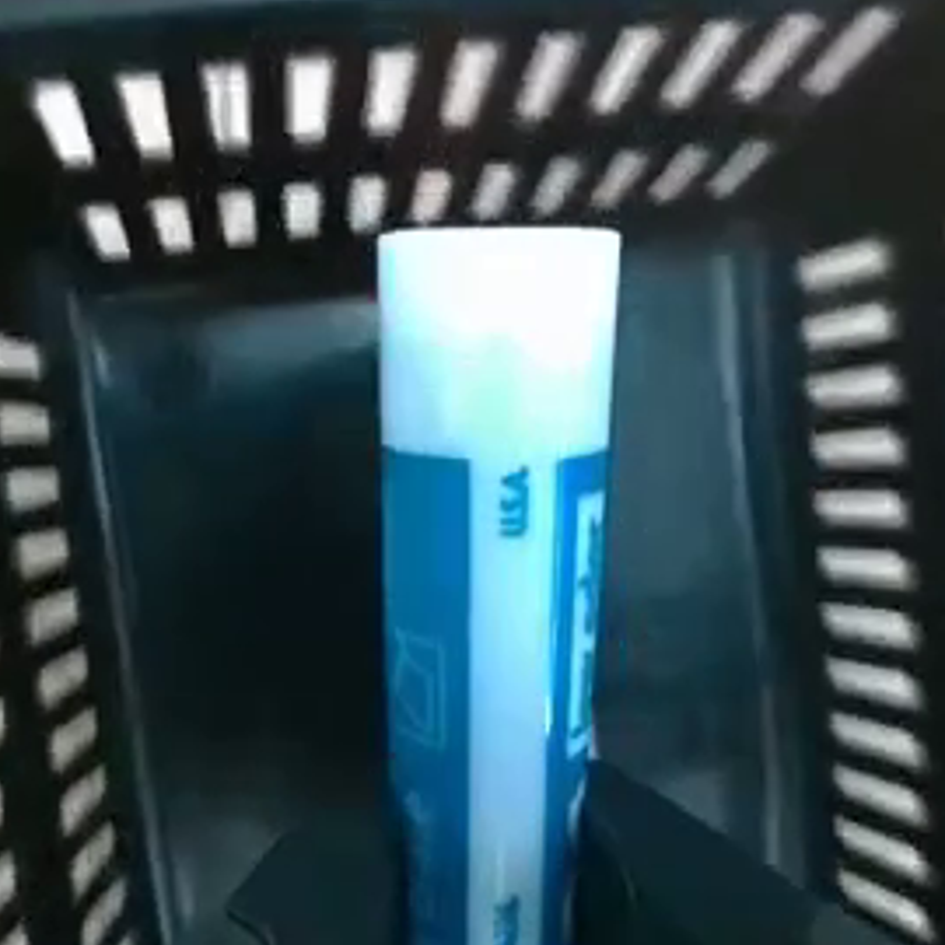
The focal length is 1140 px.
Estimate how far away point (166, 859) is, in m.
0.141
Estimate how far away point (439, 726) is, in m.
0.087
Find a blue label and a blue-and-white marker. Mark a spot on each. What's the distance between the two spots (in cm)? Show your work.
Blue label: pixel (425, 481), depth ~ 8.3 cm
Blue-and-white marker: pixel (495, 295), depth ~ 7.9 cm
Difference in the image plane ~ 1.3 cm
Depth difference = 8.3 - 7.9 = 0.4 cm
Straight-line distance = sqrt(difference in the image plane**2 + depth difference**2) = sqrt(1.3**2 + 0.4**2) = 1.4 cm
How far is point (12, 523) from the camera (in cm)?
11.2
